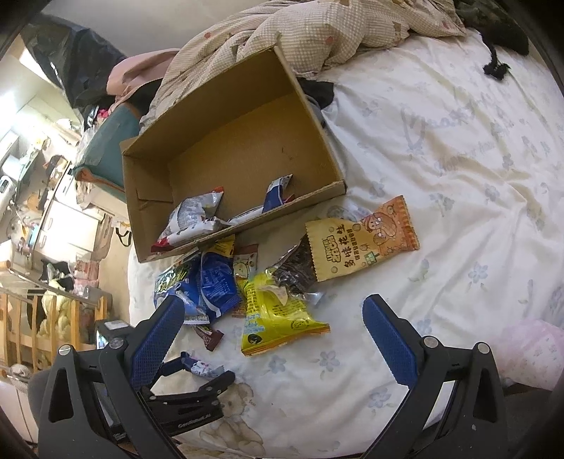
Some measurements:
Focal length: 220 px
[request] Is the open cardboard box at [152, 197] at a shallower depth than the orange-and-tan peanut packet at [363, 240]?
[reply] nope
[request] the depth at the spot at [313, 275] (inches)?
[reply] The depth is 8.1in.
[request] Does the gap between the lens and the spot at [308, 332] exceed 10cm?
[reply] yep
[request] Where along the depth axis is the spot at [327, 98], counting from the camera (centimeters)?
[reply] The depth is 30.6cm.
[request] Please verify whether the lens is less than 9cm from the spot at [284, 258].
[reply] nope
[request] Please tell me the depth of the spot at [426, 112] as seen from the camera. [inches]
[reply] The camera is 8.1in from the spot at [426, 112].
